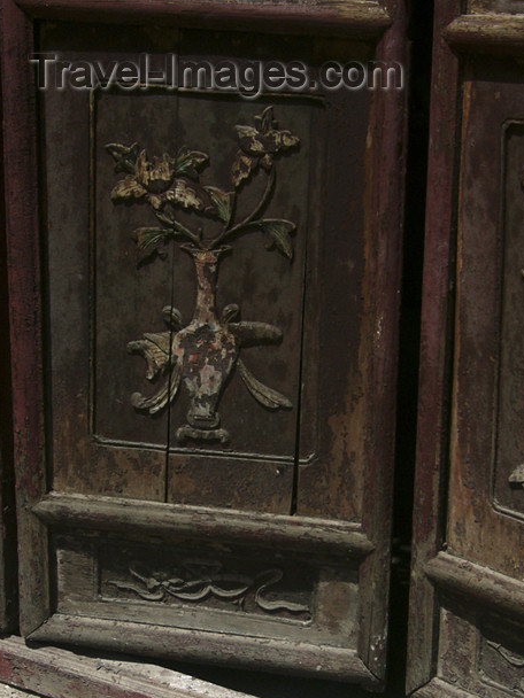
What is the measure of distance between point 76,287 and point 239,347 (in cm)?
37

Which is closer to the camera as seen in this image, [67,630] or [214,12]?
[214,12]

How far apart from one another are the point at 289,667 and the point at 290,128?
3.66 feet

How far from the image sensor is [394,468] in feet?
7.65

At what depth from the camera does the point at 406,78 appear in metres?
2.08

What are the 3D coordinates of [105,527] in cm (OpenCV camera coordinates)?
(-34, 38, 240)

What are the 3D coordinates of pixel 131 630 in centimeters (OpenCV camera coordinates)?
(-29, 62, 245)

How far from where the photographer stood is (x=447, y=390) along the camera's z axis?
215cm

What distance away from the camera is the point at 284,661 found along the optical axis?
7.71 ft

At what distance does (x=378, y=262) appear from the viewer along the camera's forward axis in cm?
216

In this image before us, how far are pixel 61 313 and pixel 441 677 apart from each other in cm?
109

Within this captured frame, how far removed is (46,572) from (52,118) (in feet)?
3.24

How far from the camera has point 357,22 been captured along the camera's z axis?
2.06m

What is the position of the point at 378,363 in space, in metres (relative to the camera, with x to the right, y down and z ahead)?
(0.23, 0.03, 2.19)

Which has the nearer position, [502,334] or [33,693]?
[502,334]

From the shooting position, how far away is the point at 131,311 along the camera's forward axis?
7.59 feet

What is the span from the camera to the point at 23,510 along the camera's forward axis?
2.46 metres

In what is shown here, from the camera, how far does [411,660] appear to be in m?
2.29

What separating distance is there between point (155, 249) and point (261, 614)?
2.67ft

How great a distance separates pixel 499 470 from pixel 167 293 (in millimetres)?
751

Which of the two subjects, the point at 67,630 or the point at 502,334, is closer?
the point at 502,334
